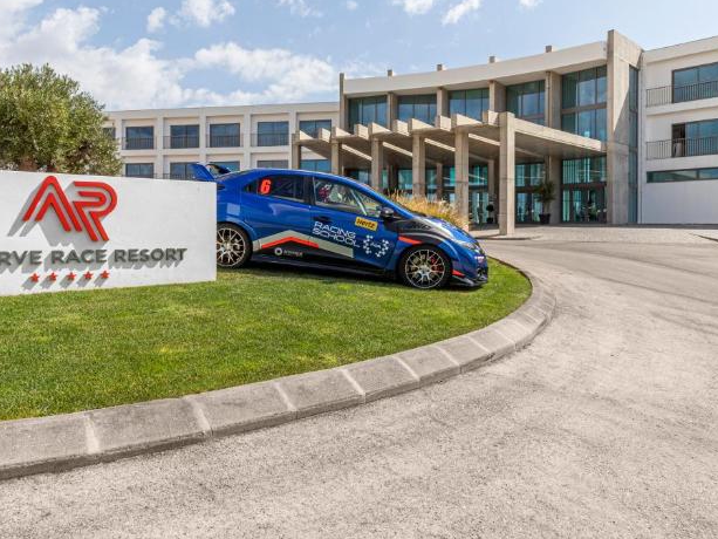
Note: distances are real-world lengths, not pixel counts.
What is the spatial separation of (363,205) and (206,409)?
5514 millimetres

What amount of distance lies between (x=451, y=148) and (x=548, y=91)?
9.79m

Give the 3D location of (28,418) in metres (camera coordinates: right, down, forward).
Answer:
(-1.87, 0.84, 2.98)

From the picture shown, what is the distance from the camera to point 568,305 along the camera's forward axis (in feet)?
26.2

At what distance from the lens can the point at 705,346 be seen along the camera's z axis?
19.0 feet

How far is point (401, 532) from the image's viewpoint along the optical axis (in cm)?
238

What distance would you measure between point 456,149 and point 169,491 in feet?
81.4

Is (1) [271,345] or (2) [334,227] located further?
(2) [334,227]

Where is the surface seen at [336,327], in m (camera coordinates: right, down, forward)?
(-0.24, 0.57, 5.41)

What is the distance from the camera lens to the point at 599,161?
33975mm

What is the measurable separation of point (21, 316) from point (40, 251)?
146 centimetres

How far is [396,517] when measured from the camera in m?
2.50

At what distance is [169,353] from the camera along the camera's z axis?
428 centimetres

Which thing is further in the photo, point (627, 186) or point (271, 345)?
point (627, 186)

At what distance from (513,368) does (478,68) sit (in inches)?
1402

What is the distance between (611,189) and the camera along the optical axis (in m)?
32.3

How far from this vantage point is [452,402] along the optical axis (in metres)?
3.99

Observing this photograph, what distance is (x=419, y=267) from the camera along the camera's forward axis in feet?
27.2

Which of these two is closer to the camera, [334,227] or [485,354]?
[485,354]

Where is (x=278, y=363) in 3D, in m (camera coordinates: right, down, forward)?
(-0.65, 0.73, 4.23)

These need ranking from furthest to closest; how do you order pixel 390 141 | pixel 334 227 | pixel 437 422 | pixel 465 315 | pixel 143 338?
pixel 390 141 > pixel 334 227 > pixel 465 315 > pixel 143 338 > pixel 437 422

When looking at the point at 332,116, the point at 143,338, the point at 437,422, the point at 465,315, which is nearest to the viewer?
the point at 437,422

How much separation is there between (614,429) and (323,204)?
18.7 ft
